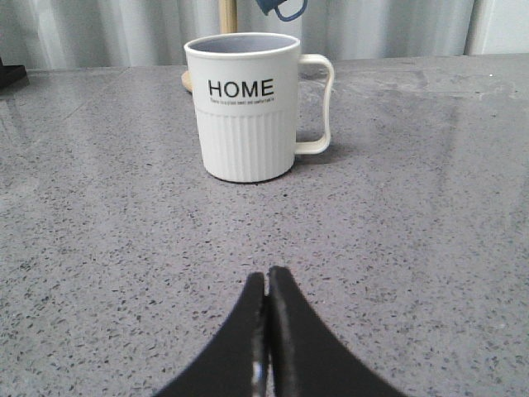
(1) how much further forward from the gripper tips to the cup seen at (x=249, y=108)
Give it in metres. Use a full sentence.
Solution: The approach depth from the fingertips to the cup seen at (x=249, y=108) is about 0.179 metres.
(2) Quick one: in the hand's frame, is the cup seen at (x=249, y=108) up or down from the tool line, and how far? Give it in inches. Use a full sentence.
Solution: The gripper's vertical error to the cup seen at (x=249, y=108), expressed in its own frame, is 1.0 inches up.
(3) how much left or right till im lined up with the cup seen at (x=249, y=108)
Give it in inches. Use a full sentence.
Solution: The off-center distance of the cup seen at (x=249, y=108) from the gripper centerline is 0.4 inches to the left.
